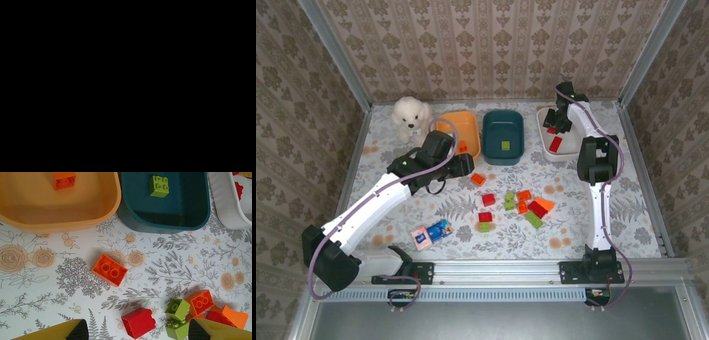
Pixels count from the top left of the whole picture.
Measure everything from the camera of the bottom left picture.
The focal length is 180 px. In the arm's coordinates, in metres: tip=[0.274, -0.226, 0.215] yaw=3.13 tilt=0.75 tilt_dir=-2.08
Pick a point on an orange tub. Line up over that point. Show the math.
Orange tub: at (103, 205)
Spot straight below the gripper: (84, 307)
Error right in the image ≈ 0.021 m
Error up in the image ≈ 0.162 m
Image right, in the arm's axes = (cos(yaw), sin(yaw)) = (cos(3.13), sin(3.13)) = (-1.000, 0.012)
Image up, in the arm's axes = (-sin(yaw), cos(yaw)) = (-0.012, -1.000)
Move = error right × image right + error up × image up = 0.021 × (-1.000, 0.012) + 0.162 × (-0.012, -1.000) = (-0.023, -0.162) m
Target = tip + move = (0.274, -0.226) + (-0.023, -0.162) = (0.251, -0.388) m
Length of the move = √((-0.023)² + (-0.162)²) = 0.164 m
Already lined up (within 0.02 m)? 0.164 ≥ 0.02, so no
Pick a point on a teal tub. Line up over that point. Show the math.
Teal tub: at (195, 219)
Spot straight below the gripper: (84, 307)
Error right in the image ≈ 0.187 m
Error up in the image ≈ 0.153 m
Image right, in the arm's axes = (cos(yaw), sin(yaw)) = (cos(3.13), sin(3.13)) = (-1.000, 0.012)
Image up, in the arm's axes = (-sin(yaw), cos(yaw)) = (-0.012, -1.000)
Move = error right × image right + error up × image up = 0.187 × (-1.000, 0.012) + 0.153 × (-0.012, -1.000) = (-0.189, -0.151) m
Target = tip + move = (0.274, -0.226) + (-0.189, -0.151) = (0.085, -0.377) m
Length of the move = √((-0.189)² + (-0.151)²) = 0.242 m
Already lined up (within 0.02 m)? 0.242 ≥ 0.02, so no
